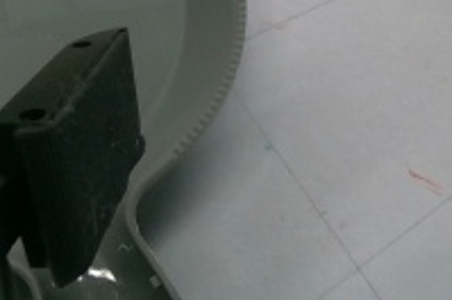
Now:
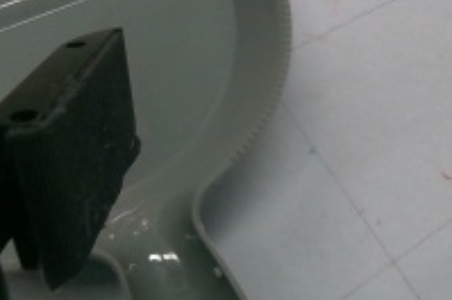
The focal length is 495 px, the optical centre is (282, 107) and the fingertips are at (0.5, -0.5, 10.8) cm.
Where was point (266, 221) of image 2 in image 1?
[216, 224]
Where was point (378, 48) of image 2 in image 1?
[340, 39]
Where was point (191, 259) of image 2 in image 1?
[125, 271]
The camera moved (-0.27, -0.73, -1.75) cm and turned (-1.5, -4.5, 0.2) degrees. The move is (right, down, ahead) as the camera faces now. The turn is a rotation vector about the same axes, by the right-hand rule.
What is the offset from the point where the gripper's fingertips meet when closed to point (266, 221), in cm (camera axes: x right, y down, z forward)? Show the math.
In image 1: (216, 224)
Lens distortion: small
Without the rotation = (216, 224) rotated by (1.5, 4.5, -0.2) degrees = (256, 210)
Shift in y = 210 - 221 = -11 px
Pixels from centre = 210 - 107 = 103 px
Depth = (focal length * move down - pixels from centre * move ahead) / shift = (495 * (-0.73) - 103 * (-1.75)) / (-11) = (-361.35 - (-180.25)) / (-11) = -181.1 / (-11) = 16.5 cm
Right of the camera = (x - centre x) * depth / focal length = (266 - 282) * 16.5 / 495 = -0.5 cm
Down from the camera = (y - centre y) * depth / focal length = (221 - 107) * 16.5 / 495 = 3.8 cm
From the fingertips = (right, down, depth) - fingertips = (-0.5, 3.8, 16.5) - (0.5, -0.5, 10.8) = (-1.0, 4.3, 5.7) cm
Between the fingers? no
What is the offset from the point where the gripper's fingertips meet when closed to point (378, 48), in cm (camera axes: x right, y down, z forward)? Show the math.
In image 1: (340, 39)
Lens distortion: small
Without the rotation = (340, 39) rotated by (1.5, 4.5, -0.2) degrees = (380, 25)
Shift in y = 25 - 48 = -23 px
Pixels from centre = 25 - 107 = -82 px
Depth = (focal length * move down - pixels from centre * move ahead) / shift = (495 * (-0.73) - (-82) * (-1.75)) / (-23) = (-361.35 - 143.5) / (-23) = -504.85 / (-23) = 21.9 cm
Right of the camera = (x - centre x) * depth / focal length = (378 - 282) * 21.9 / 495 = 4.2 cm
Down from the camera = (y - centre y) * depth / focal length = (48 - 107) * 21.9 / 495 = -2.6 cm
From the fingertips = (right, down, depth) - fingertips = (4.2, -2.6, 21.9) - (0.5, -0.5, 10.8) = (3.7, -2.1, 11.1) cm
Between the fingers? no
